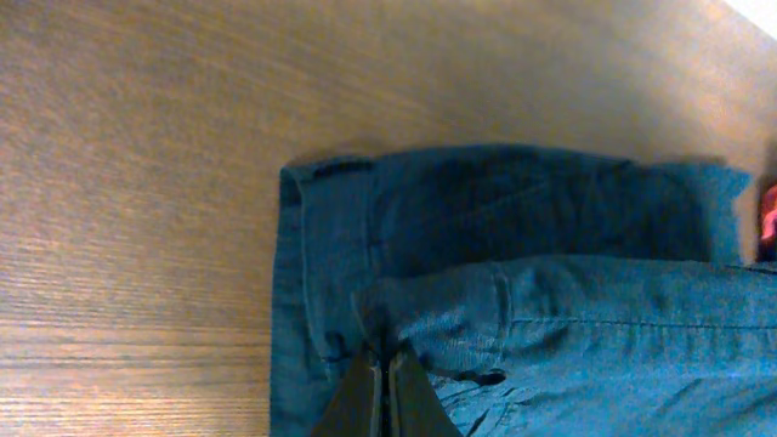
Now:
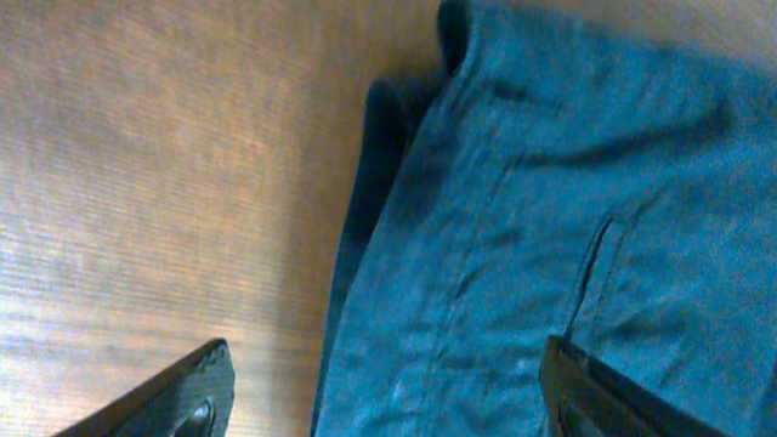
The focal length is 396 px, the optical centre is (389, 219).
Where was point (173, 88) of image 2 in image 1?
[153, 184]
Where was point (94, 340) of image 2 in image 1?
[113, 354]
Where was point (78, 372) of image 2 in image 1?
[103, 379]
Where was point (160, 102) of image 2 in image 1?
[146, 193]
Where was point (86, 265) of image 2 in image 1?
[106, 302]
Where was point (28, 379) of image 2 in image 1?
[70, 388]
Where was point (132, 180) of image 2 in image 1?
[132, 243]
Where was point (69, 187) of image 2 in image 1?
[93, 253]
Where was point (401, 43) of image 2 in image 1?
[291, 136]
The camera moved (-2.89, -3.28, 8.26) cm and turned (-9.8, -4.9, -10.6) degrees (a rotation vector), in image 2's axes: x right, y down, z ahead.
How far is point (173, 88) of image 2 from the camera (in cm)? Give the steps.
Match in image 1: (153, 184)
Lens distortion: small
Without the rotation = (153, 184) rotated by (9.8, 4.9, 10.6) degrees = (205, 77)
Shift in x = 205 − 173 = 32 px
Pixels from centre = 205 − 389 = -184 px
Depth = (focal length × move right − pixels from centre × move ahead) / shift = (396 × (-2.89) − (-184) × 8.26) / 32 = (-1144.44 − (-1519.84)) / 32 = 375.4 / 32 = 11.7 cm
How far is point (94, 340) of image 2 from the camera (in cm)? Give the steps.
Match in image 1: (113, 354)
Lens distortion: small
Without the rotation = (113, 354) rotated by (9.8, 4.9, 10.6) degrees = (156, 232)
Shift in y = 232 − 340 = -108 px
Pixels from centre = 232 − 219 = 13 px
Depth = (focal length × move down − pixels from centre × move ahead) / shift = (396 × (-3.28) − 13 × 8.26) / (-108) = (-1298.88 − 107.38) / (-108) = -1406.26 / (-108) = 13.0 cm
